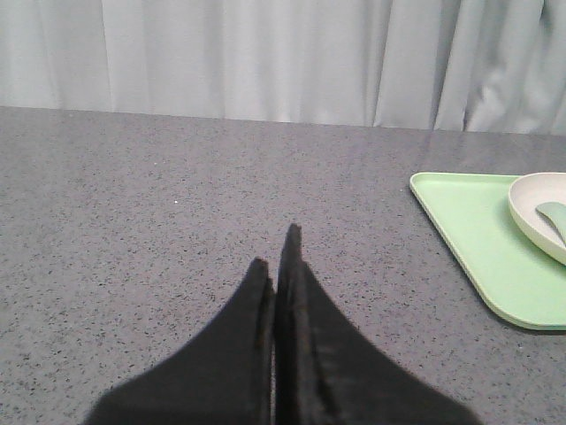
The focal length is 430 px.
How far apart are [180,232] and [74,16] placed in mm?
414

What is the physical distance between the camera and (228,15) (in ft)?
2.160

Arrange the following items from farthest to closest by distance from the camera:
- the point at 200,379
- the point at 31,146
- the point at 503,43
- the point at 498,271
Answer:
1. the point at 503,43
2. the point at 31,146
3. the point at 498,271
4. the point at 200,379

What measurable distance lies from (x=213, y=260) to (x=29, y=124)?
426 mm

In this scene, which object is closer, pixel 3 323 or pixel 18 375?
pixel 18 375

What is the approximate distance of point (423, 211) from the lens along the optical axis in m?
0.511

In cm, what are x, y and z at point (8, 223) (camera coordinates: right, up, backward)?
(-27.1, -3.0, -43.1)

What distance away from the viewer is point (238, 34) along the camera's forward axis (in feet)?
2.206

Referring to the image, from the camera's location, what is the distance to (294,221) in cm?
47.3

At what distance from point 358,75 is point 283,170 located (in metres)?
0.242

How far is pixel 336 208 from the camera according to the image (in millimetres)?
504

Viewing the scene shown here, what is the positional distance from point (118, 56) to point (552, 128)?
2.462ft

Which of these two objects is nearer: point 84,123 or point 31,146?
point 31,146

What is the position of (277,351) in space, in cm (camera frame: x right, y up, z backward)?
(-0.2, -3.7, -10.2)

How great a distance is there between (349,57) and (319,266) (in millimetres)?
414

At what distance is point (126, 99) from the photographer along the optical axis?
0.708 m

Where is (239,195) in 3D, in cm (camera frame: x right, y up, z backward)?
(-5.3, -0.3, -51.4)

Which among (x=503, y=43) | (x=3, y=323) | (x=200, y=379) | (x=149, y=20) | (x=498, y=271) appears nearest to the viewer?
(x=200, y=379)

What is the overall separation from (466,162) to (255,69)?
1.173 feet

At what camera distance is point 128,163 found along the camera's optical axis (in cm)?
56.5

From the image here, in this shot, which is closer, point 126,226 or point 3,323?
point 3,323

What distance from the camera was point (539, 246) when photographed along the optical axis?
1.433 feet

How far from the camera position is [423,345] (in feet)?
1.100
